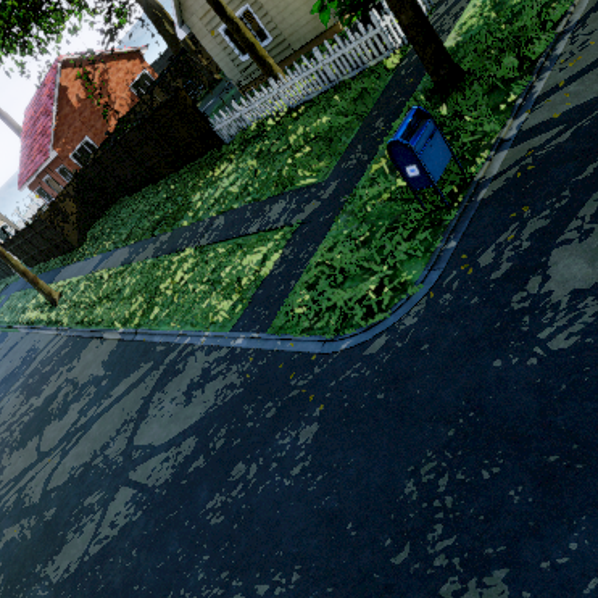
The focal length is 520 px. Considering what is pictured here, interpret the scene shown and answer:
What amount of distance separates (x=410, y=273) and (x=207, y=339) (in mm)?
4672

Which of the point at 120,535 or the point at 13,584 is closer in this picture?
the point at 120,535

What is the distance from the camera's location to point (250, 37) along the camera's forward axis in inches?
673

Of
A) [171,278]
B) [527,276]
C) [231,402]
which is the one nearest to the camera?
[527,276]

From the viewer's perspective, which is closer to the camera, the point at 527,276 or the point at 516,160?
the point at 527,276

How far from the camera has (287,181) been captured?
42.3 ft

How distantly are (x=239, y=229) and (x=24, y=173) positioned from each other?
3479cm

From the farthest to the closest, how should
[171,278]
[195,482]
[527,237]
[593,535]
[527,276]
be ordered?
[171,278], [195,482], [527,237], [527,276], [593,535]

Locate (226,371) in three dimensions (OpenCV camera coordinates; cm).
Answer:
(-130, 132, 902)

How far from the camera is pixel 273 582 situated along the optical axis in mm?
5209

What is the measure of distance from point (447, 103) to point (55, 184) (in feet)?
121

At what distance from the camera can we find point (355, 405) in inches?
249

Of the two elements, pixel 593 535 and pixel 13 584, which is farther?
pixel 13 584

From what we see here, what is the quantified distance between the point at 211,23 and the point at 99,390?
1509 centimetres

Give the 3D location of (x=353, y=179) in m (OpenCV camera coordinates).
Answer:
(1.05, -2.26, 10.73)

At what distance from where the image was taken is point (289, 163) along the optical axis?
1350 centimetres

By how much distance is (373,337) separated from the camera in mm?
7031

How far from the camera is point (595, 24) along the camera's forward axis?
8.84 metres

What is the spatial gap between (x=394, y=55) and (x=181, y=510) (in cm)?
1152

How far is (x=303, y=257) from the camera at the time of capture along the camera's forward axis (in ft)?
32.7

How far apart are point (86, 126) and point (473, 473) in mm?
38309

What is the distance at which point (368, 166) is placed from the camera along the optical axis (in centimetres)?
1026

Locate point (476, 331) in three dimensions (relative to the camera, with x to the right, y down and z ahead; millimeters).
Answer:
(1985, 400, 5935)
